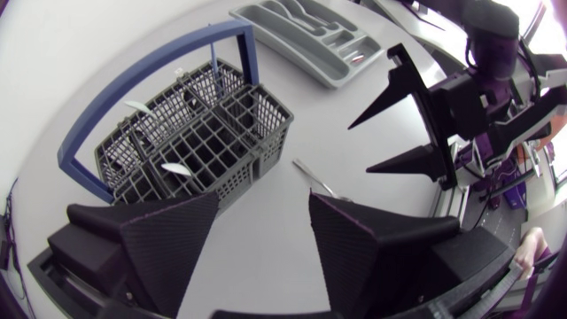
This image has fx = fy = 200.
Depth to pixel x=162, y=263, please. Answer: About 2.1 in.
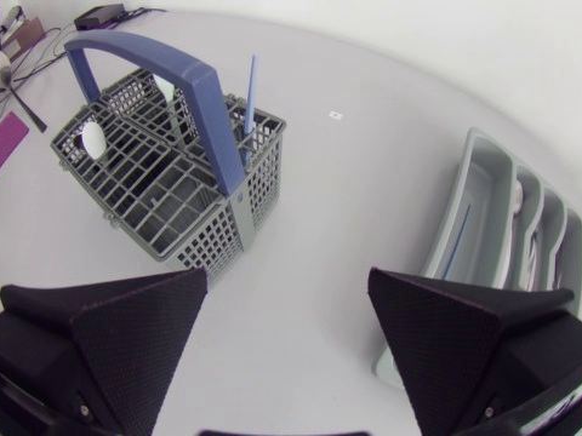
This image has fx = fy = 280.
Depth to pixel x=278, y=286, please. Answer: About 10.9 in.
